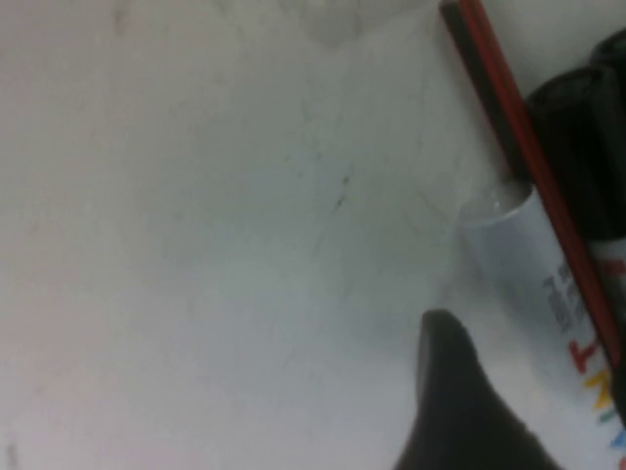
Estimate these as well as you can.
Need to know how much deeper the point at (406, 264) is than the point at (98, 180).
0.8 in more distance.
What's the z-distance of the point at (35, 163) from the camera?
Roughly 4.1 in.
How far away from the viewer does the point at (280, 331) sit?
Its depth is about 4.7 in.
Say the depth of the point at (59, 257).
I'd estimate 4.3 in.
